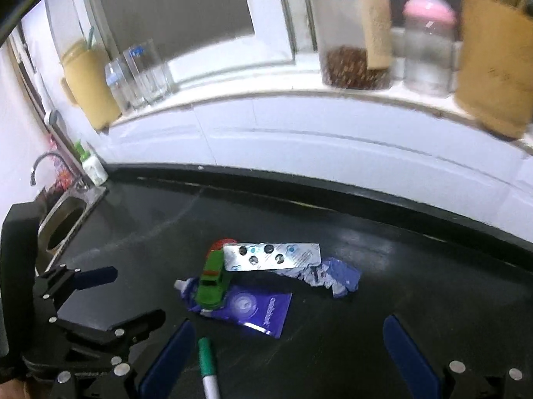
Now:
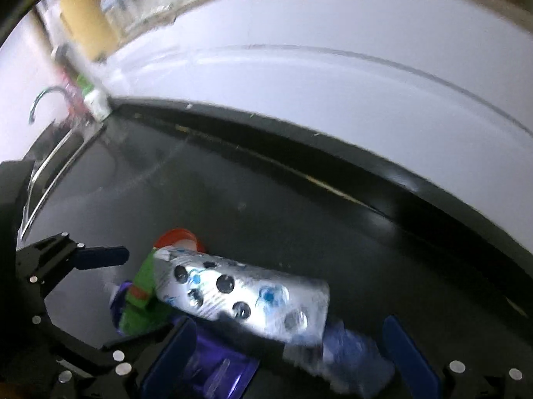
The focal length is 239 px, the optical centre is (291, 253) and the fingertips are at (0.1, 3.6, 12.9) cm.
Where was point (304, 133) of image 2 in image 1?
[297, 178]
